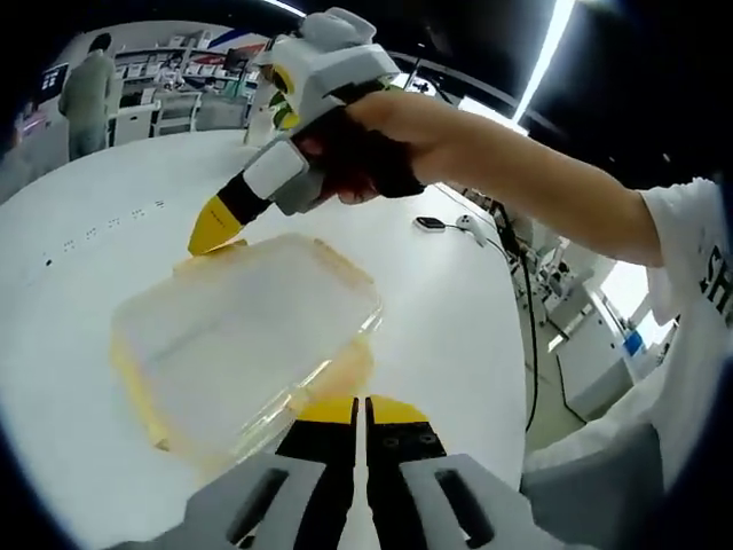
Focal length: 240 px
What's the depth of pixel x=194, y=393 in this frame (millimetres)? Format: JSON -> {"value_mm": 131}
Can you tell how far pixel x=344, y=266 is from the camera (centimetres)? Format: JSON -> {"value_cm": 32.3}
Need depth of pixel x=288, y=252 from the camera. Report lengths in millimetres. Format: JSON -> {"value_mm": 298}
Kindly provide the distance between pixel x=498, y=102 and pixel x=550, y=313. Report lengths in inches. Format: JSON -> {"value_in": 157.0}
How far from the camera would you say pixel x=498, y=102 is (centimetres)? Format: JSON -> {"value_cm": 315.0}
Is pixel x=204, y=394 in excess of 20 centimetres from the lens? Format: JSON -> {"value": false}
